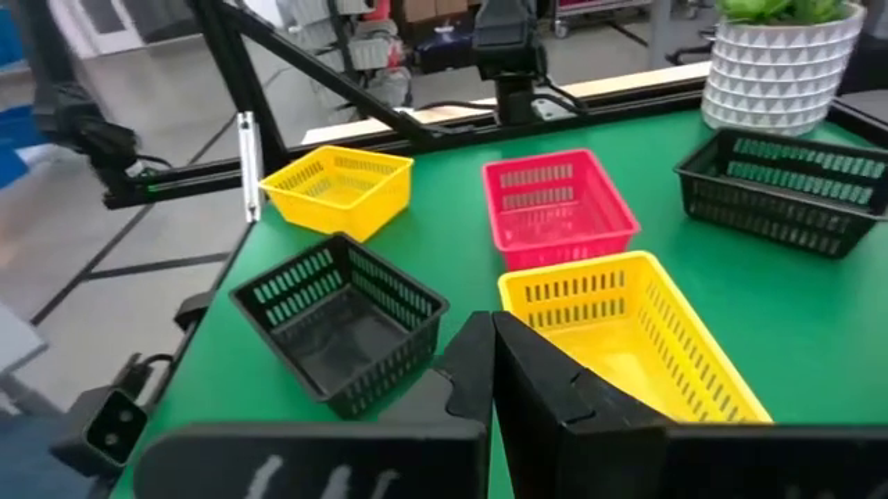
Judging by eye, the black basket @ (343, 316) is 15.5 inches from the camera.
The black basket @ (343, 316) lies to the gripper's left.
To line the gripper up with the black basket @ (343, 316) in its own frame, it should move 4.0 inches left and 5.3 inches down.
